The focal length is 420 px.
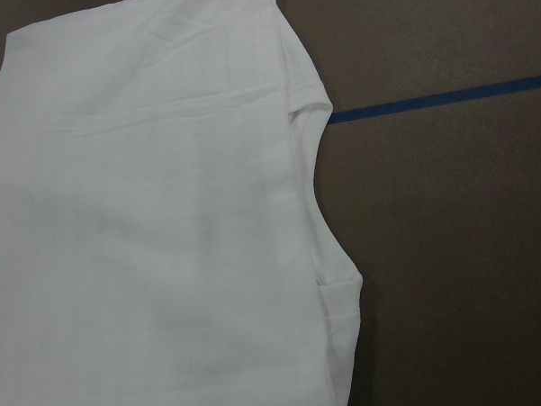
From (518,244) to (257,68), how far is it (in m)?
0.250

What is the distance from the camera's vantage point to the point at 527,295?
25.4cm

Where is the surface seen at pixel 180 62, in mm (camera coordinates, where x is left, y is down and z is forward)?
(89, -138, 407)

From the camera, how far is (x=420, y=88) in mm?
324

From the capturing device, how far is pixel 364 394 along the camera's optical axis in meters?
0.258

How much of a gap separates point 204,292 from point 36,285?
0.155m

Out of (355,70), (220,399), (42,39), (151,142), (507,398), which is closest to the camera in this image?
(507,398)

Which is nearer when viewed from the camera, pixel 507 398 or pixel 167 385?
pixel 507 398

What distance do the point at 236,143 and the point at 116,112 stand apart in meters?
0.138

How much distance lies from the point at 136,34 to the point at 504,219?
390 millimetres

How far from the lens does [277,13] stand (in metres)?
0.395

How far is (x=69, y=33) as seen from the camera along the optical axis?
472mm

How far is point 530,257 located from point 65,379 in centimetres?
33.6

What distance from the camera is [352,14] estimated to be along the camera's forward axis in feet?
1.215

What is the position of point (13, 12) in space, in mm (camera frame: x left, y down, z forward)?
(329, -244, 523)

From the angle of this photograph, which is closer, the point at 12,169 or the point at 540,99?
the point at 540,99

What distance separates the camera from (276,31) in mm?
387

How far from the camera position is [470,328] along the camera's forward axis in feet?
0.838

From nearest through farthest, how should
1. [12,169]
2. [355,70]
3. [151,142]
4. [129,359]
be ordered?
[129,359] < [355,70] < [151,142] < [12,169]

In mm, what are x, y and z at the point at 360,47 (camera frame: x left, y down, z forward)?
(-77, -133, 355)

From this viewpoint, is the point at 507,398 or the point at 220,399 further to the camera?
the point at 220,399

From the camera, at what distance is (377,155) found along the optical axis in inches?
12.32

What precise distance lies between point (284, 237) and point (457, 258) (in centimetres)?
11.7
